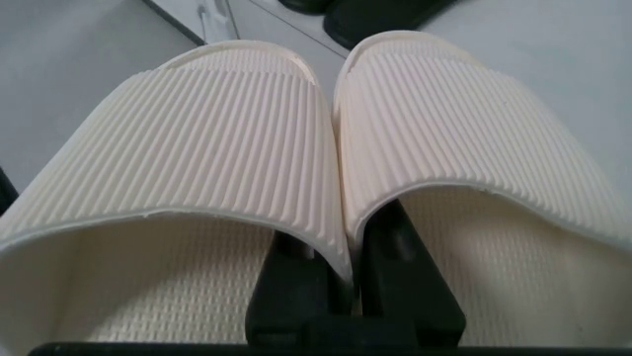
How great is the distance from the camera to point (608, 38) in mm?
330

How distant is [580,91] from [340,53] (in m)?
0.238

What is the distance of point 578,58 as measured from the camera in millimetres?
318

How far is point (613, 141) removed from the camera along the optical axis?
0.894 ft

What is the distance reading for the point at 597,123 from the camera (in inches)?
11.10

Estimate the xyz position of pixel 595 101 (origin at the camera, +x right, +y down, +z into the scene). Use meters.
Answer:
(0.263, -0.068, 0.293)

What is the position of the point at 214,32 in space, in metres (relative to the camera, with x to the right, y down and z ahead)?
(-0.418, -0.606, 1.353)

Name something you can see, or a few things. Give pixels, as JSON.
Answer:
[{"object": "cream slippers", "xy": [326, 148]}]

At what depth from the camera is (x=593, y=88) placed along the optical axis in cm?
30.0

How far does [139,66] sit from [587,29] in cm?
161.9

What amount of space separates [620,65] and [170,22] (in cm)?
173.6

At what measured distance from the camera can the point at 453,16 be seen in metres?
0.347

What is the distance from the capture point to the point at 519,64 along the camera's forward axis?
0.314 meters

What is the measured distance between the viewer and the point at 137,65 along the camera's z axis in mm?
1477

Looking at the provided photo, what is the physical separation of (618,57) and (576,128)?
0.371 feet
